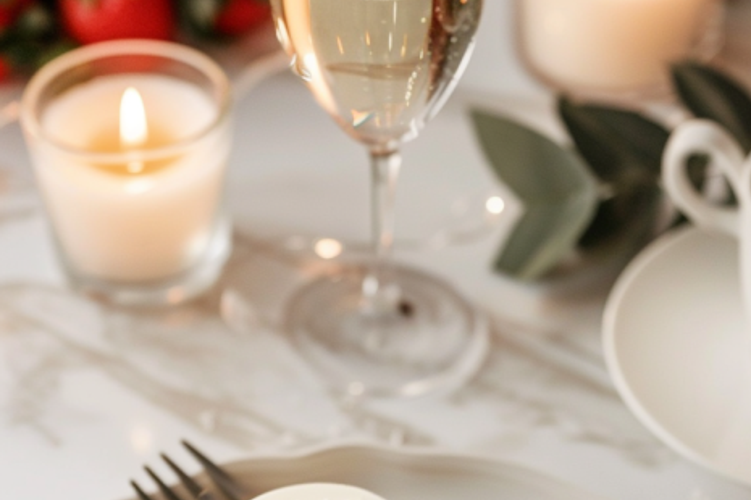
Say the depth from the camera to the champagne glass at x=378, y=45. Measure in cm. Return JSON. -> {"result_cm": 63.1}
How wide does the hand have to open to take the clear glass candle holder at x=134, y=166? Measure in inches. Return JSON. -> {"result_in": 2.6}
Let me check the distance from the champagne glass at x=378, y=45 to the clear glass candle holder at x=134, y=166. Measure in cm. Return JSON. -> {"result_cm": 13.2}
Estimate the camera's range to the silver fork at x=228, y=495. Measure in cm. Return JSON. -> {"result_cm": 65.1}
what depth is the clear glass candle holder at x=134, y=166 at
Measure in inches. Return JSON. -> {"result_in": 28.7}
